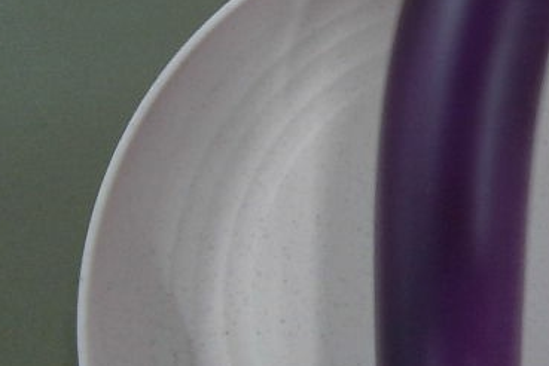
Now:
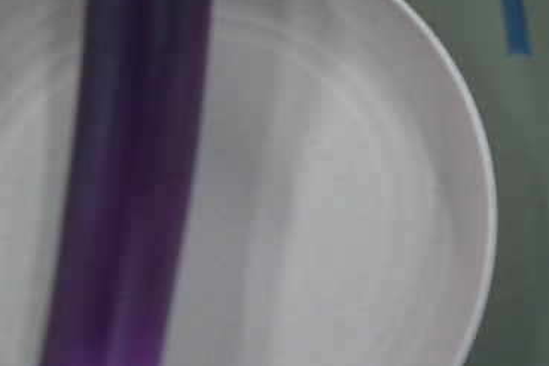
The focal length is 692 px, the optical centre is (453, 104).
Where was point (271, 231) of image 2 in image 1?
out of view
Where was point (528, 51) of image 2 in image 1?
out of view
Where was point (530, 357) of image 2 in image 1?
out of view
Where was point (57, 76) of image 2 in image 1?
[318, 121]
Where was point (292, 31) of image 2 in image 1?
out of view
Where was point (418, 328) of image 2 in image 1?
out of view
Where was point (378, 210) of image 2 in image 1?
out of view
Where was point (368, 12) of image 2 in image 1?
out of view
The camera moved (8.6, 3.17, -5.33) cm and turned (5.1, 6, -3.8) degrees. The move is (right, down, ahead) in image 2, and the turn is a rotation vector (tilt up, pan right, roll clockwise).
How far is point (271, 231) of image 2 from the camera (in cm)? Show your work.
Match in image 1: out of view, so can't triangulate
Depth by eye ≈ 27.0 cm
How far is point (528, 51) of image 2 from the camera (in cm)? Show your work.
Match in image 1: out of view, so can't triangulate
Depth by eye ≈ 30.3 cm
